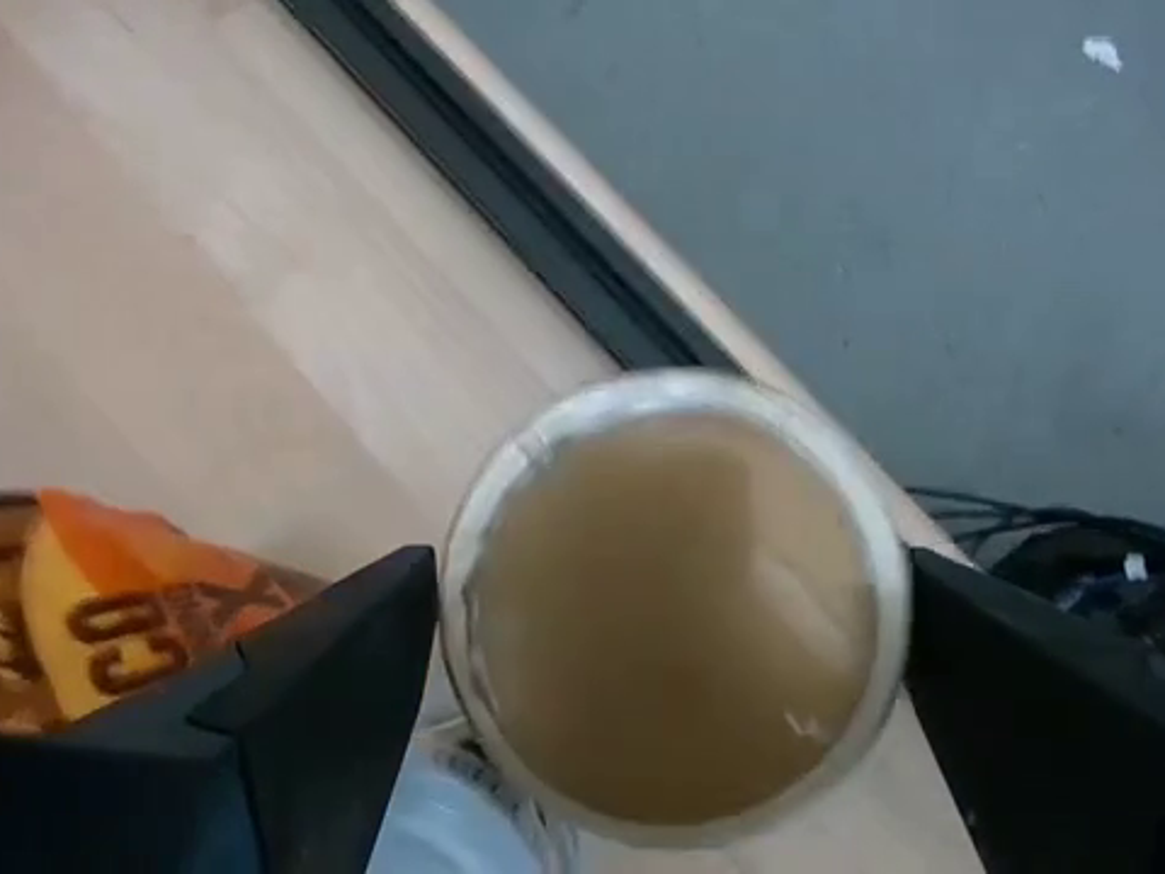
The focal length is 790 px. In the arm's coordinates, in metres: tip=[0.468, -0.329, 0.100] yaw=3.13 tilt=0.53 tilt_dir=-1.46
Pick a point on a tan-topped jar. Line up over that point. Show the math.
Tan-topped jar: at (673, 617)
Where the gripper would land: (665, 575)
Error right in the picture ≈ 0.000 m
Error up in the picture ≈ -0.005 m
Picture right, in the arm's axes = (cos(yaw), sin(yaw)) = (cos(3.13), sin(3.13)) = (-1.000, 0.012)
Picture up, in the arm's axes = (-sin(yaw), cos(yaw)) = (-0.012, -1.000)
Move = error right × picture right + error up × picture up = 0.000 × (-1.000, 0.012) + (-0.005) × (-0.012, -1.000) = (0.000, 0.005) m
Target = tip + move = (0.468, -0.329) + (0.000, 0.005) = (0.468, -0.324) m
Distance to move = √(0.000² + 0.005²) = 0.005 m
Lined up before the move (within 0.02 m)? 0.005 < 0.02, so yes
